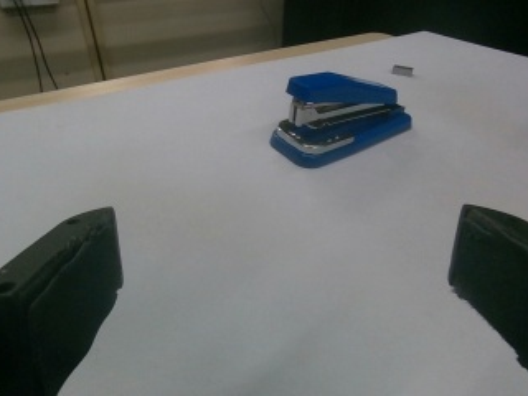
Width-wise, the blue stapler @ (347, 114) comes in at 6.8 centimeters.
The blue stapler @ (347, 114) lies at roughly 29.8 centimeters from the camera.
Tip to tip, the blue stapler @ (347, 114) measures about 10.9 centimeters.
